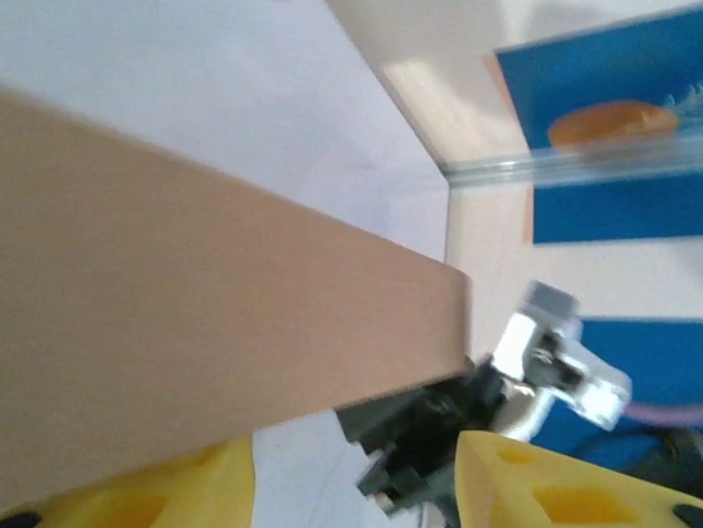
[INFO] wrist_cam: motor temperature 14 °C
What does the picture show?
A plain brown panel fills the left side in front of yellow gripper fingers, with a silver and black mechanical device and blue posters on a pale wall behind.
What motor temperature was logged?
14 °C
Pick the nearer of point 372,81 and point 633,392. Reply in plain English.
Weighing point 372,81 against point 633,392 for camera distance, the nearer is point 372,81.
Who's closer to the camera, point 157,140 or the plain cardboard panel seen at 130,284? Reply in plain English.
Looking at point 157,140 and the plain cardboard panel seen at 130,284, the camera sits closer to the plain cardboard panel seen at 130,284.
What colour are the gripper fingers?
They are yellow.
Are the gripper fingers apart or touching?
The gripper fingers are apart.
